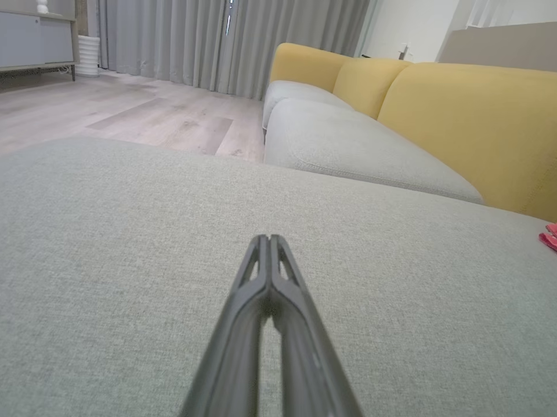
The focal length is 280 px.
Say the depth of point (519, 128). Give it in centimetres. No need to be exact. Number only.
75
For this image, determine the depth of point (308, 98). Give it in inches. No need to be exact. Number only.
65
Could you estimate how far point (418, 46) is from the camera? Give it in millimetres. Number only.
1981
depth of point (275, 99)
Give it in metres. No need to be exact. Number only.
1.75
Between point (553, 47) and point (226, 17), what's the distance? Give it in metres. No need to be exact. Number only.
3.09
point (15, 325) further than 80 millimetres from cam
yes
